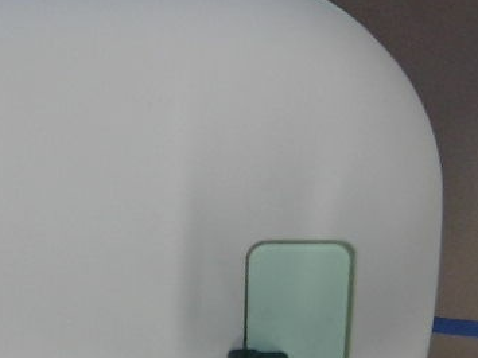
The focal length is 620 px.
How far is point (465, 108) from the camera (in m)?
0.316
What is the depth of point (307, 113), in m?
0.139
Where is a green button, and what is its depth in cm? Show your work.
Position in the image: (298, 280)
Opposite edges: (245, 323), (349, 325)
Apparent size = sqrt((349 - 245)^2 + (325 - 323)^2) = 104 px
True size ≈ 2.5 cm
Distance = focal length * true size / apparent size = 620 * 2.5 / 104 = 14.9 cm
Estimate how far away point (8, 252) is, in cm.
14.5
